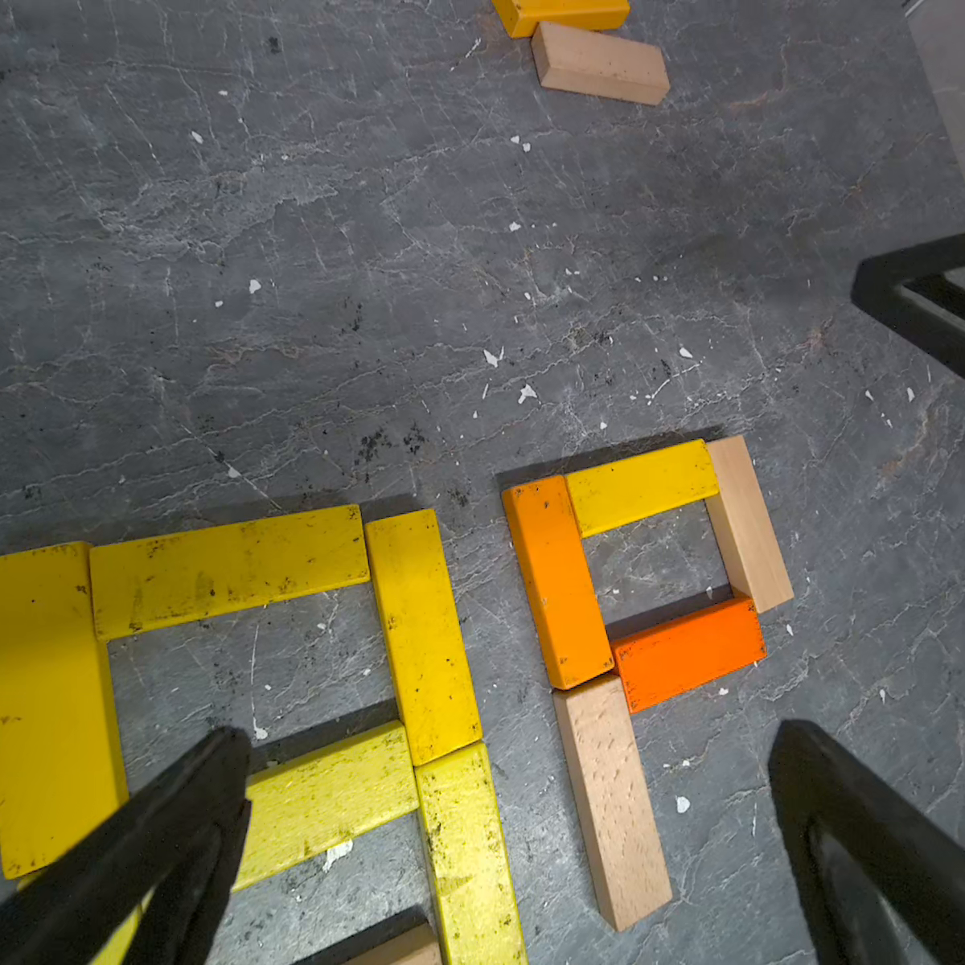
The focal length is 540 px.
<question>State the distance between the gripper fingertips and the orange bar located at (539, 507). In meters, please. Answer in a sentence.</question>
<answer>The gap from the gripper tips to the orange bar located at (539, 507) is around 0.158 metres.</answer>
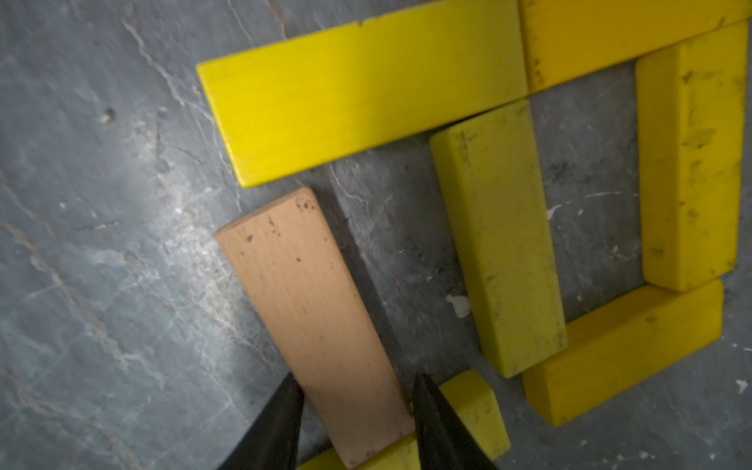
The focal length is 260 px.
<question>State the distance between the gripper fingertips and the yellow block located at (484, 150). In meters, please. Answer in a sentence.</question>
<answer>The gap from the gripper tips to the yellow block located at (484, 150) is around 0.084 metres.</answer>
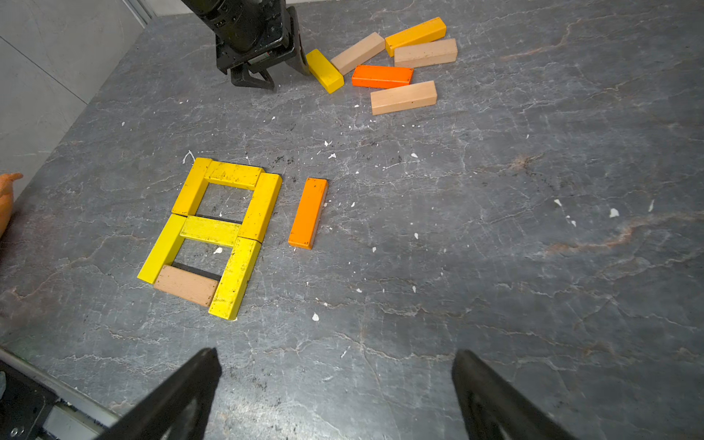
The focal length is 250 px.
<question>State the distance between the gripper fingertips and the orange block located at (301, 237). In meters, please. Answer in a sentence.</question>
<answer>The gap from the gripper tips to the orange block located at (301, 237) is around 0.209 metres.</answer>
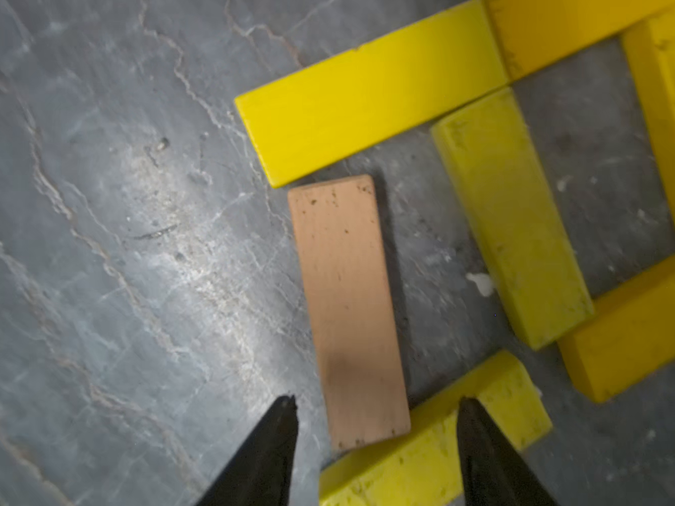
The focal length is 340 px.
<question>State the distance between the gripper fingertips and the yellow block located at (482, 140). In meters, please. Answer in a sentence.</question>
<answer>The gap from the gripper tips to the yellow block located at (482, 140) is around 0.086 metres.</answer>
